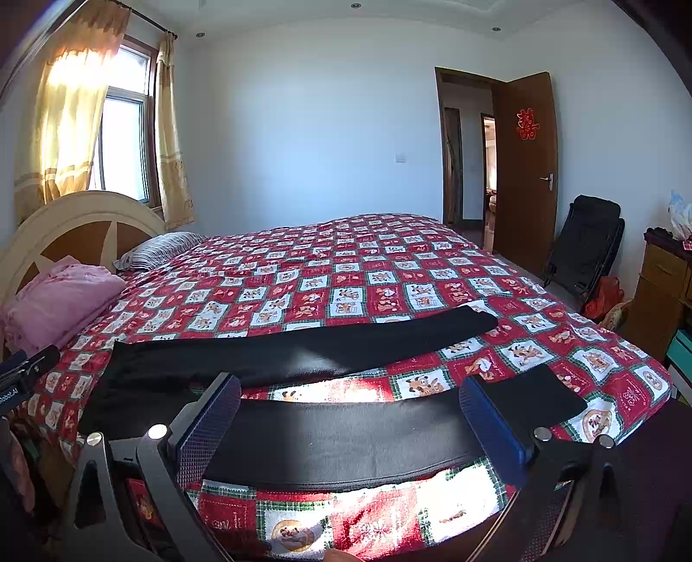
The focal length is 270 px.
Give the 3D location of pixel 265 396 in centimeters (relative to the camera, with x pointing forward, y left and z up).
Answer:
(38.3, 13.0, -15.5)

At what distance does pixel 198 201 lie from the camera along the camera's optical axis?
2.28m

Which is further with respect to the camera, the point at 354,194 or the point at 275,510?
the point at 354,194

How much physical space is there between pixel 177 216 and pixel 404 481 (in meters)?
2.20

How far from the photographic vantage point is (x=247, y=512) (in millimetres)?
225

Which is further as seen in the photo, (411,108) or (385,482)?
(411,108)

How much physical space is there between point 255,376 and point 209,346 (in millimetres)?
164

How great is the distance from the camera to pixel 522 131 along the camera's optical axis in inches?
72.07

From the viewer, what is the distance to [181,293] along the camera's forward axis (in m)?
0.77

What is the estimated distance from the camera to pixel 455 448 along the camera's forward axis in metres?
0.26

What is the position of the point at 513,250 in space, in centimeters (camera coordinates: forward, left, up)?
(251.1, -182.1, 51.0)

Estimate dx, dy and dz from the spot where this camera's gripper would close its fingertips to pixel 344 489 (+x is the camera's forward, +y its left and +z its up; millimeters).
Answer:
(118, 5, -183)

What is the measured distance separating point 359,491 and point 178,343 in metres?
0.48

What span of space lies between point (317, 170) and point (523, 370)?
2.42 m

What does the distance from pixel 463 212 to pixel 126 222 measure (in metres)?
4.50

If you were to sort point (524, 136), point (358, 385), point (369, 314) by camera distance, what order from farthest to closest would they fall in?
point (524, 136)
point (369, 314)
point (358, 385)

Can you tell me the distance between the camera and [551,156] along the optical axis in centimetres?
158.2

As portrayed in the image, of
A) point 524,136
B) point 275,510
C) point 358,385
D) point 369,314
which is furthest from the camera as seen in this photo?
point 524,136

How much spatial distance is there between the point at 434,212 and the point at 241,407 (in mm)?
2615

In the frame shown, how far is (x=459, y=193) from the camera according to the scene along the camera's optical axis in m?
3.90

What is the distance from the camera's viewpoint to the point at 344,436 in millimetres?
307

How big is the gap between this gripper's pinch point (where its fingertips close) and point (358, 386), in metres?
0.28

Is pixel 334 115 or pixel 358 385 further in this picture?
pixel 334 115

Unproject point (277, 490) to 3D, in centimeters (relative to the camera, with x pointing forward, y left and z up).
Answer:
(25.3, 8.7, -23.6)

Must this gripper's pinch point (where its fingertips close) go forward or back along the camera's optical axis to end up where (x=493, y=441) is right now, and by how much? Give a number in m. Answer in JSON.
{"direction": "back", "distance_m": 0.055}

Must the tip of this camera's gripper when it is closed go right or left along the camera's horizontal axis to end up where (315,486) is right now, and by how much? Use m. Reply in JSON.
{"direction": "left", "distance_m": 0.039}

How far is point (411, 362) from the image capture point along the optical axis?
434mm
